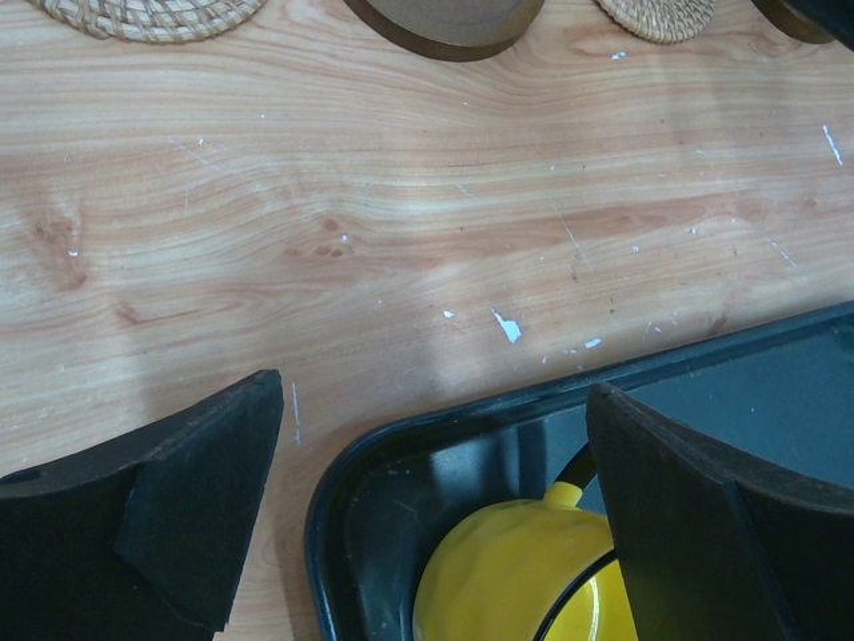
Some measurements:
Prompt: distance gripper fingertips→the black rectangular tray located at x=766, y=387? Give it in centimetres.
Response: ~20.6 cm

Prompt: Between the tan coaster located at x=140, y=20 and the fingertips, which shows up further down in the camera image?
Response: the fingertips

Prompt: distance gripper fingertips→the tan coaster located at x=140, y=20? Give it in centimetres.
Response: ~17.2 cm

